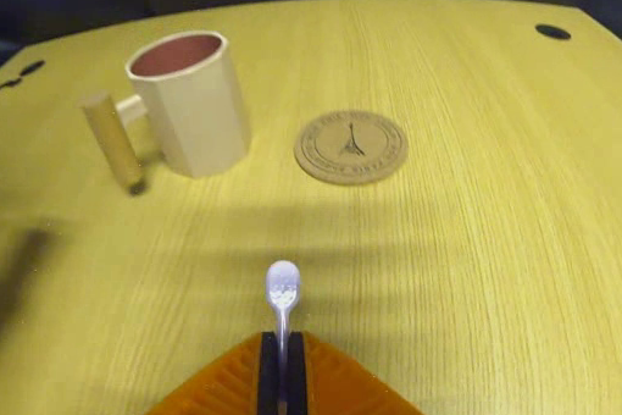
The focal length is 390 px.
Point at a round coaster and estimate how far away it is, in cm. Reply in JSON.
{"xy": [350, 149], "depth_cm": 29.3}
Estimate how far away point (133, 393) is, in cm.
17.7
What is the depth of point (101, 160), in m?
0.34
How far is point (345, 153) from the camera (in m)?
0.29
